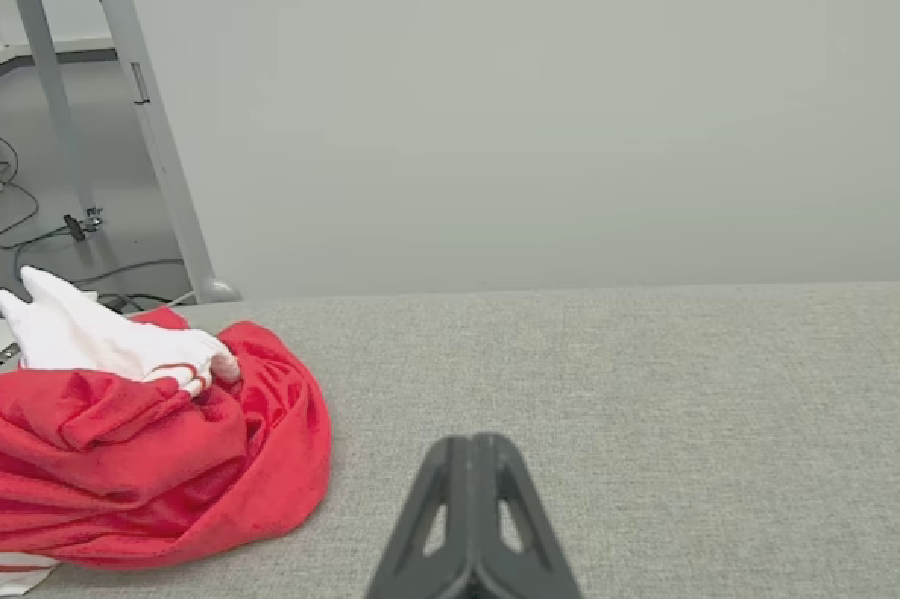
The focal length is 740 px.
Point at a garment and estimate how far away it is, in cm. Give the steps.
Location: (110, 473)
Edge pixels: (42, 370), (75, 562)
Apparent size = √((75 − 42)² + (562 − 370)²) = 195 px
Real size ≈ 7.3 cm
Distance = focal length × real size ÷ apparent size = 740 × 7.3 ÷ 195 = 27.7 cm
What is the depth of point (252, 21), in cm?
59.4
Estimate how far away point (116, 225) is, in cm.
157.6
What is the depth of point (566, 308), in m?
0.440
